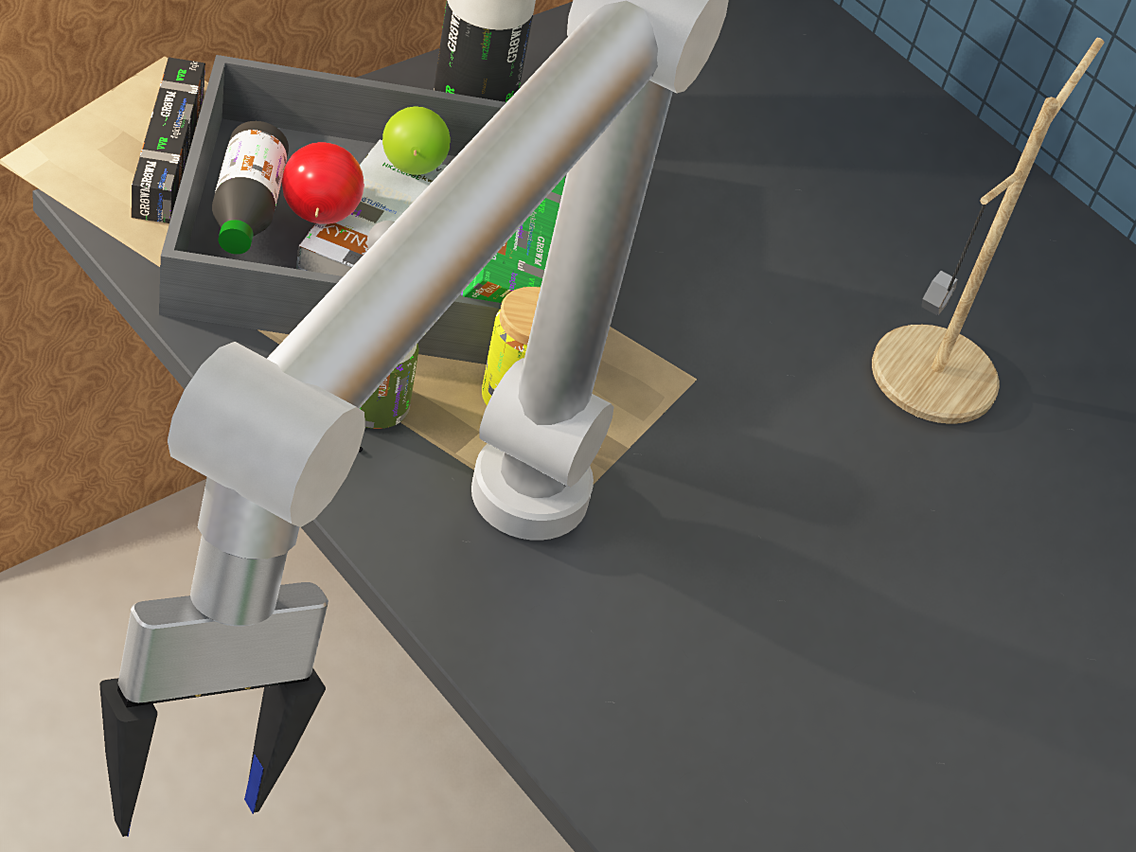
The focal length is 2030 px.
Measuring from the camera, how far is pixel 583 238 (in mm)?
1556

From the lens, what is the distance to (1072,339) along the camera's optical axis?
207.9 centimetres

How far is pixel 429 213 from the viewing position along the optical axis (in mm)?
1284

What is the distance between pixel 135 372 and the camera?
2712 millimetres

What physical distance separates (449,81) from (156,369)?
32.99 inches

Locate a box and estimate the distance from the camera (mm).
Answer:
[168,140], 1988 mm

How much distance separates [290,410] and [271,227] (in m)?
0.841

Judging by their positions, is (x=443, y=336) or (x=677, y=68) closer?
(x=677, y=68)

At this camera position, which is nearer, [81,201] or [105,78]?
[81,201]

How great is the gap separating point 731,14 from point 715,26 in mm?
937

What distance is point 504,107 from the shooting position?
1360 mm

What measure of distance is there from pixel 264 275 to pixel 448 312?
0.558 feet

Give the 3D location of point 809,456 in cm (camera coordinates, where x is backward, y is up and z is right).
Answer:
(-190.6, -2.9, 22.7)

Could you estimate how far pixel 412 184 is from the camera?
202.0cm

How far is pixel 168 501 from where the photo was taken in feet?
9.670

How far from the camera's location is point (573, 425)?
1.698 metres

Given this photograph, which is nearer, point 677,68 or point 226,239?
point 677,68

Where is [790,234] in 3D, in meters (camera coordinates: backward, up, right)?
(-2.117, 0.200, 0.232)
